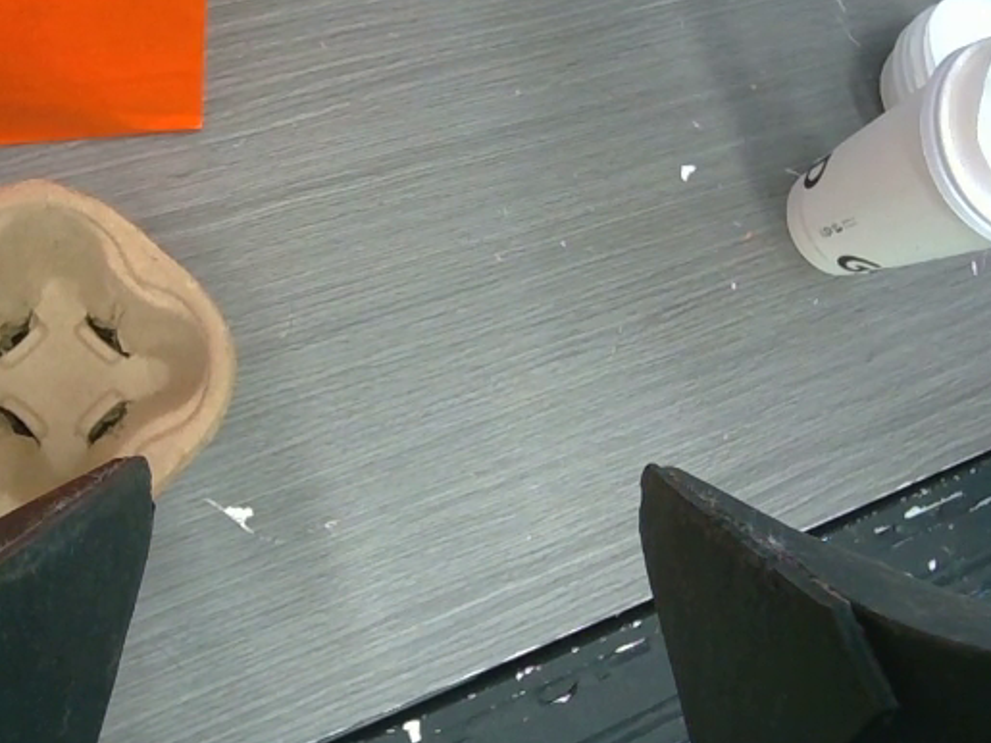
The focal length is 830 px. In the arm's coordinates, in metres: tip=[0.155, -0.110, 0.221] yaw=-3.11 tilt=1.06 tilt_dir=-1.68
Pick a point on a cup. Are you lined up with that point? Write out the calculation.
Cup: pixel (982, 168)
Spot straight below the gripper: (275, 505)
Gap right in the image ≈ 0.262 m
Gap up in the image ≈ 0.131 m
Image right, in the arm's axes = (cos(yaw), sin(yaw)) = (cos(-3.11), sin(-3.11)) = (-1.000, -0.032)
Image up, in the arm's axes = (-sin(yaw), cos(yaw)) = (0.032, -1.000)
Move = gap right · image right + gap up · image up = 0.262 · (-1.000, -0.032) + 0.131 · (0.032, -1.000) = (-0.258, -0.139) m
New position = tip + move = (0.155, -0.110) + (-0.258, -0.139) = (-0.103, -0.249) m
Distance to move = √((-0.258)² + (-0.139)²) = 0.293 m
Lined up (within 0.02 m)? 0.293 ≥ 0.02, so no
